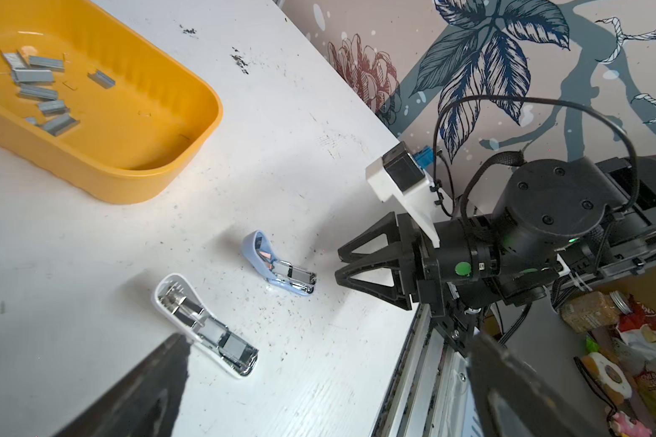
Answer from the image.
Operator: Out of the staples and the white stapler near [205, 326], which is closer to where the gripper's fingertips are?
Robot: The white stapler
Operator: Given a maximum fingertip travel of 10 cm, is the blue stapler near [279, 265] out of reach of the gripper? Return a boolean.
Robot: True
